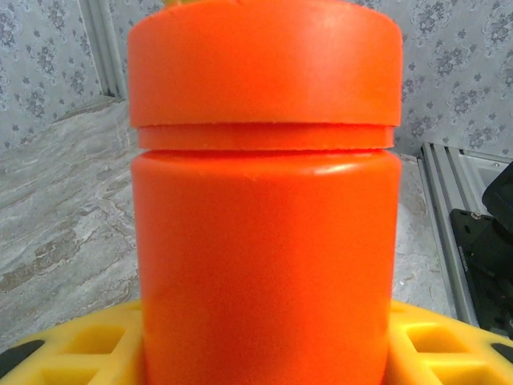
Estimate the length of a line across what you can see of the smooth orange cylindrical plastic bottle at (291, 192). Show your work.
True span ≈ 4.4 cm
Edge pixels: (134, 192), (397, 192)
Span in pixels = 397 − 134 = 263 px
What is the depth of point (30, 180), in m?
0.48
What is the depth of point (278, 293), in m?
0.05
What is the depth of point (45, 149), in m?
0.54
